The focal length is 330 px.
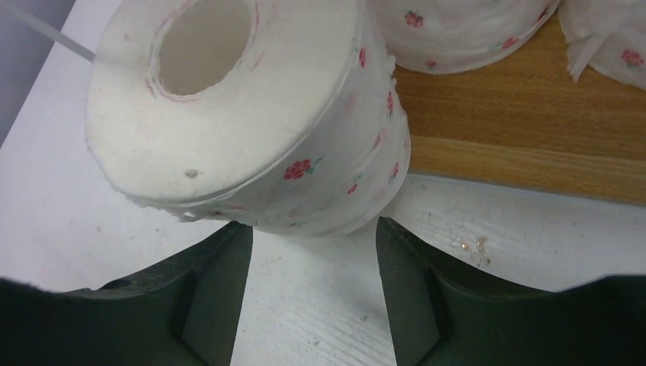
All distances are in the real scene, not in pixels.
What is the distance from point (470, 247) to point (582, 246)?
0.051 metres

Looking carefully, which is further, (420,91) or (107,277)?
(107,277)

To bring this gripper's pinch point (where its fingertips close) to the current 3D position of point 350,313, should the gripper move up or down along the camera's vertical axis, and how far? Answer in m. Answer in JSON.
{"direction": "down", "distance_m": 0.059}

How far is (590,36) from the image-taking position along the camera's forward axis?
14.9 cm

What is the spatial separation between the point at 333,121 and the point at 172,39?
0.068 meters

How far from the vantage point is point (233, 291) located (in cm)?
11.4

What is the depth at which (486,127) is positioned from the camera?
0.588 feet

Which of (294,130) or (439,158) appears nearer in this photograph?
(294,130)

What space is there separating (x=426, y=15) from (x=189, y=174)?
0.421 ft

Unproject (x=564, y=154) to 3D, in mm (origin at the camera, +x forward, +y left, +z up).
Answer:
(162, -121, 14)

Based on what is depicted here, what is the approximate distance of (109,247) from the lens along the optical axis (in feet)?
0.935

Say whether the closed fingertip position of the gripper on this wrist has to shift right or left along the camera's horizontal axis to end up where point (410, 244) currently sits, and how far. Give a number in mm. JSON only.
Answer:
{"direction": "right", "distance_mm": 32}

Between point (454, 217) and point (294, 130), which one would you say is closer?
point (294, 130)

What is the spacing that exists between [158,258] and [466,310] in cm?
25.6

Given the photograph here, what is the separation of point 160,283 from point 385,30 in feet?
0.526

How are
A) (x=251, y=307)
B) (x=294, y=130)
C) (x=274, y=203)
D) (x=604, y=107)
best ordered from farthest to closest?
1. (x=251, y=307)
2. (x=604, y=107)
3. (x=274, y=203)
4. (x=294, y=130)

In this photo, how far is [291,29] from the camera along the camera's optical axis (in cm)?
9.4

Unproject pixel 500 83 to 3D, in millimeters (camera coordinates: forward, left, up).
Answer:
(182, -100, 55)

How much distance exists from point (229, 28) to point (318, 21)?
0.042 meters

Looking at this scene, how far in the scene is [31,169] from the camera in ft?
1.182

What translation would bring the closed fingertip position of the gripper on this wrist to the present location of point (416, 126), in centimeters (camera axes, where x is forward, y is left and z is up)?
(4.5, -5.9, 5.1)

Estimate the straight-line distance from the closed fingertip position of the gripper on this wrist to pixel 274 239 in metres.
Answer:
0.084

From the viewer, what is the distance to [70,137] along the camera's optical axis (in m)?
0.347

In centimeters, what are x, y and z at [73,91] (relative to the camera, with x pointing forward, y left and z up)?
(36.5, 27.6, 10.2)

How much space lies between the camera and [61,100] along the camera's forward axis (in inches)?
14.59

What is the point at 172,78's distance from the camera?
115mm

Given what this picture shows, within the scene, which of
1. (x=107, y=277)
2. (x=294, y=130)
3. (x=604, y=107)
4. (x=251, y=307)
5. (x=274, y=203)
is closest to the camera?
(x=294, y=130)
